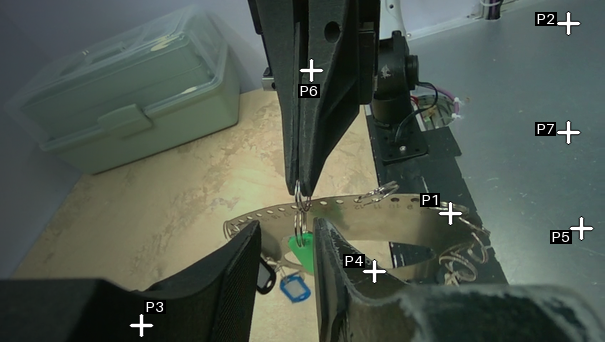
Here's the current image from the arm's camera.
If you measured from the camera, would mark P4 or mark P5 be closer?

Mark P4

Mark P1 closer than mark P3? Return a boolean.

False

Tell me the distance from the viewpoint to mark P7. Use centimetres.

~40.8 centimeters

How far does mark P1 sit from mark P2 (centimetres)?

~63.8 centimeters

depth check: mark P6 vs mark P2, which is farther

Mark P2

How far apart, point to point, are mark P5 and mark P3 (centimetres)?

~43.2 centimeters

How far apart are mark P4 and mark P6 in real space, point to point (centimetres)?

~10.2 centimeters

